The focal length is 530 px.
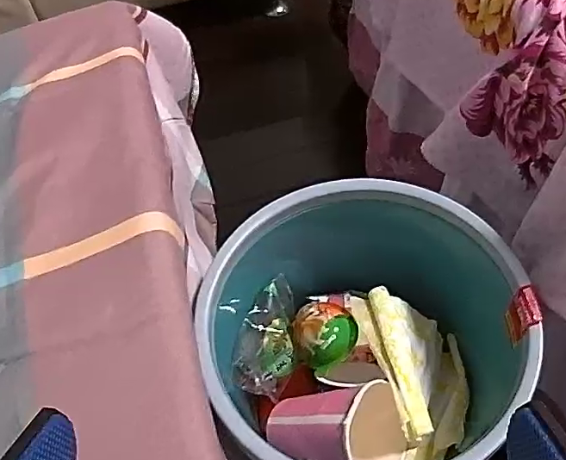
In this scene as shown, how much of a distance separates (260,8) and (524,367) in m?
1.283

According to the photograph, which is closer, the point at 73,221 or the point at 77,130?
the point at 73,221

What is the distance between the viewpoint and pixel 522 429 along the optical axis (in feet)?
0.318

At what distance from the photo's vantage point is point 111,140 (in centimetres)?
38.5

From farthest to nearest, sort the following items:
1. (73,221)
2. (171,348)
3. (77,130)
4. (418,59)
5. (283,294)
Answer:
(418,59) > (283,294) > (77,130) > (73,221) > (171,348)

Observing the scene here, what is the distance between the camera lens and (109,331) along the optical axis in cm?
29.1

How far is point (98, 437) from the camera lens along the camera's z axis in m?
0.254

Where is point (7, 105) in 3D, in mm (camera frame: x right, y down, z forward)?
(-252, -117, 429)

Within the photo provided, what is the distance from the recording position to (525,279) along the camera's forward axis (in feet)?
1.128

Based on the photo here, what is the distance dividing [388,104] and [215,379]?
42.5cm

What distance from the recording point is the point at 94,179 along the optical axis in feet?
1.187

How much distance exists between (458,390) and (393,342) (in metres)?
0.080

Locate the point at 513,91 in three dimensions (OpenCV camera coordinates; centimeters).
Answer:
(17.1, -10.5, 35.9)

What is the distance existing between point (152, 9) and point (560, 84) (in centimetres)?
109.7

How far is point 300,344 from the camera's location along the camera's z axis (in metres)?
0.417

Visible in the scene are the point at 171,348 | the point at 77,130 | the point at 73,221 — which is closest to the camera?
the point at 171,348

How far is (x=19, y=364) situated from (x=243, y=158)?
33.79 inches

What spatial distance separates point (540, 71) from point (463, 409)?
0.274 metres

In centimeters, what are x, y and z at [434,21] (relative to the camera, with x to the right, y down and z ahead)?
(14.6, -20.6, 47.5)

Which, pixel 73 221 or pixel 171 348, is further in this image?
pixel 73 221

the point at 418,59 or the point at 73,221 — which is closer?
the point at 73,221

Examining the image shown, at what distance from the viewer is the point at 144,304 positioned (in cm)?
30.0

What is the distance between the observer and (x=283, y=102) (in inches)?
46.88
